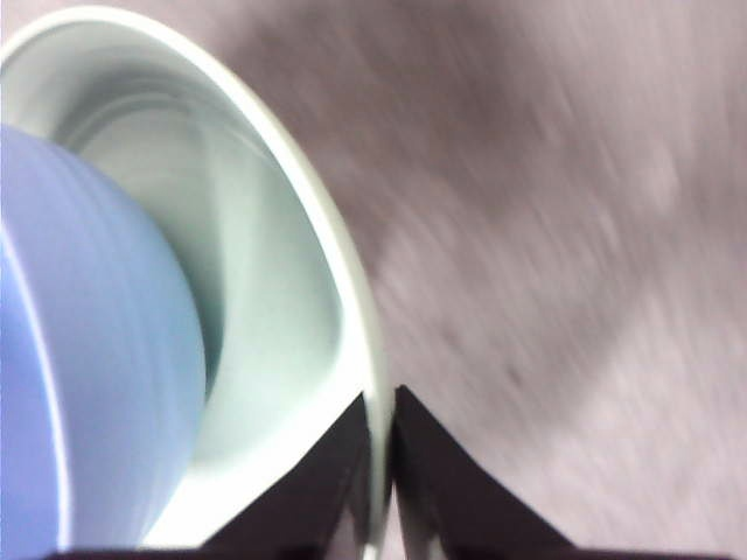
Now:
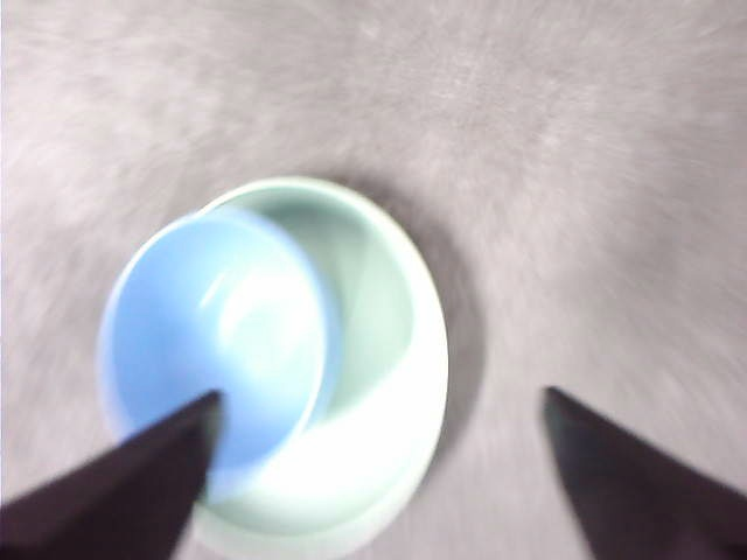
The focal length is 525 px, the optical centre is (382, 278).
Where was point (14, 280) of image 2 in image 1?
out of view
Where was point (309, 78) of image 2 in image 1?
out of view
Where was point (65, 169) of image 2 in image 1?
out of view
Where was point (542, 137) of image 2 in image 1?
out of view
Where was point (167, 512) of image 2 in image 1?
on the gripper
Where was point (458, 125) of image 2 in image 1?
out of view
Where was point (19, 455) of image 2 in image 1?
out of view
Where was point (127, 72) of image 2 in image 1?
out of view
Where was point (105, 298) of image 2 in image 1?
out of view
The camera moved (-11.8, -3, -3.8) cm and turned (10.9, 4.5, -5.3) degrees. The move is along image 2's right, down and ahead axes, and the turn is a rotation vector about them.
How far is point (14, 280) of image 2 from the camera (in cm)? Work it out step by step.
Match in image 1: out of view, so can't triangulate
Depth ≈ 40.5 cm
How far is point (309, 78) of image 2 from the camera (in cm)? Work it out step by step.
Match in image 1: out of view, so can't triangulate
Depth ≈ 31.2 cm
